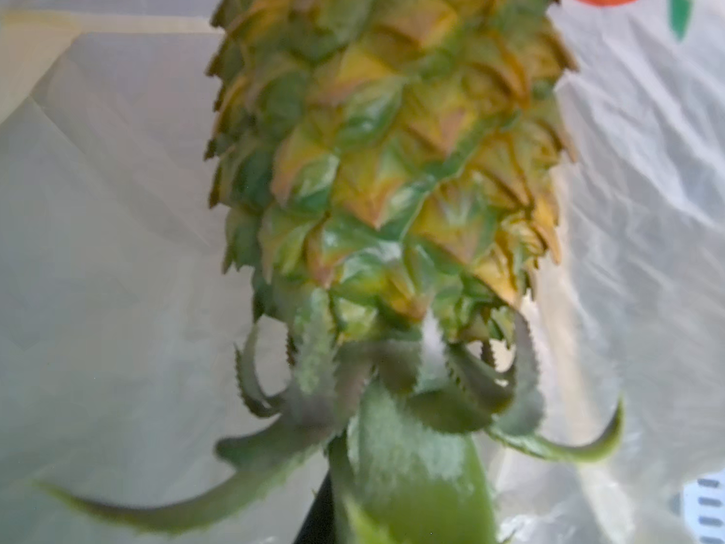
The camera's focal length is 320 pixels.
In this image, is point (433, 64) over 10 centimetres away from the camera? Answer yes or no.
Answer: no
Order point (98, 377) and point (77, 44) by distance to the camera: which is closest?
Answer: point (98, 377)
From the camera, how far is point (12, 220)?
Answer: 20.9 centimetres
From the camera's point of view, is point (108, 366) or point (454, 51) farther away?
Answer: point (108, 366)
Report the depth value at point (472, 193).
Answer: 6.5 centimetres
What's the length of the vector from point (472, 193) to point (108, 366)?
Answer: 22.0 centimetres
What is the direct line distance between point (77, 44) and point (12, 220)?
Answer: 11.6 centimetres
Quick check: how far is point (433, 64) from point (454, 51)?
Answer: 0.5 centimetres
